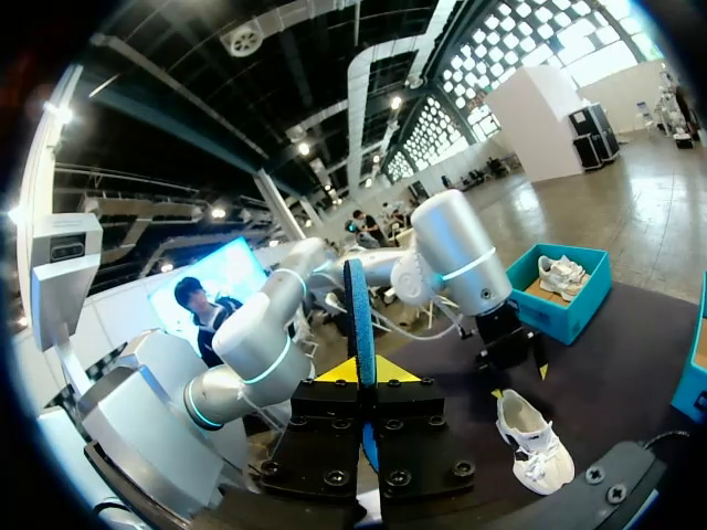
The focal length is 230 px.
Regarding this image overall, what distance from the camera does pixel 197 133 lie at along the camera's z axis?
3.09m

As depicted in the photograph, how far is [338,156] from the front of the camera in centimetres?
756.6

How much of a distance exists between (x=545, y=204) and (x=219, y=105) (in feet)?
21.58

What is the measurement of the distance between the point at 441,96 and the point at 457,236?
848.2 cm

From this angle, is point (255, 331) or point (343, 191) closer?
point (255, 331)

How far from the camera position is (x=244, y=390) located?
0.32 m

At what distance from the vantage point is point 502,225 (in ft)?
12.56

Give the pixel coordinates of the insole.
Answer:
(360, 320)

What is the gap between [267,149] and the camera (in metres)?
5.50

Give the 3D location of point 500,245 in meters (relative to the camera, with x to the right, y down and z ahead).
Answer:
(2.055, -0.403, 3.198)

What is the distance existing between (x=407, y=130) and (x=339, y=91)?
371.6 cm

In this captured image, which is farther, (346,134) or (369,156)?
(369,156)

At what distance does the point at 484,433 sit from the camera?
42.3cm

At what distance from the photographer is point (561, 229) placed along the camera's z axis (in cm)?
232.5

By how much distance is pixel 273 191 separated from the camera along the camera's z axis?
6.12 meters

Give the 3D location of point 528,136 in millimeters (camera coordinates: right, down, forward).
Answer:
(3920, -3326, 3987)

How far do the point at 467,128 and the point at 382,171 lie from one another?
138.57 inches

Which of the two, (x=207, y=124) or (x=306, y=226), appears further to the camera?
(x=306, y=226)
